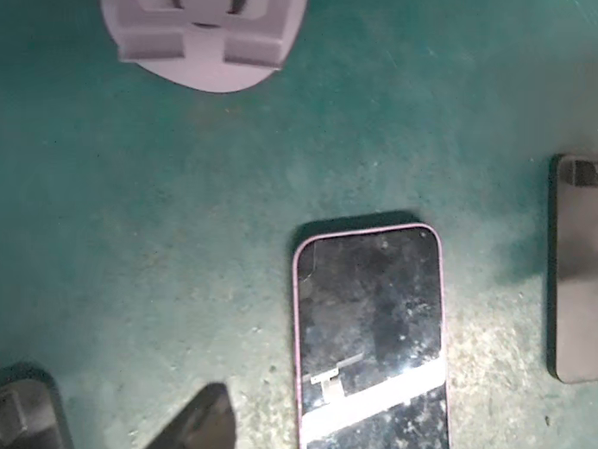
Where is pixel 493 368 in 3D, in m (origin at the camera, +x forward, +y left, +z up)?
(0.306, -0.101, -0.069)

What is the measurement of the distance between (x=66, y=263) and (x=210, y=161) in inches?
2.53

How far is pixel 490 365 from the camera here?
1.002 ft

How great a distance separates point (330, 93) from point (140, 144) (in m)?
0.08

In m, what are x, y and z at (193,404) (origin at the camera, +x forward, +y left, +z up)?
(0.101, 0.014, -0.024)

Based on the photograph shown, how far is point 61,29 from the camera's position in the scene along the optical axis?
0.863 ft

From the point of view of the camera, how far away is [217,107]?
0.27 m

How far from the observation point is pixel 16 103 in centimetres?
26.4

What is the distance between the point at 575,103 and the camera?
30.0 centimetres

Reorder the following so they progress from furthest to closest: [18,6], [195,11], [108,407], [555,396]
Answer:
[555,396] > [108,407] > [18,6] > [195,11]

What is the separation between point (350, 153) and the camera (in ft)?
0.93

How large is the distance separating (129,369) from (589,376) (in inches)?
8.82

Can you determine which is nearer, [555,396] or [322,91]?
[322,91]

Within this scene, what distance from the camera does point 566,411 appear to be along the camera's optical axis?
1.031 ft

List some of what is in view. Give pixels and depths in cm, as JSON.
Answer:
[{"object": "pink-edged phone", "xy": [374, 426], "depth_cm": 29.8}]

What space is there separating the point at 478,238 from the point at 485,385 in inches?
2.74

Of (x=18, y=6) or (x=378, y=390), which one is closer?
(x=18, y=6)

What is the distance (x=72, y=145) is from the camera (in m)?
0.27
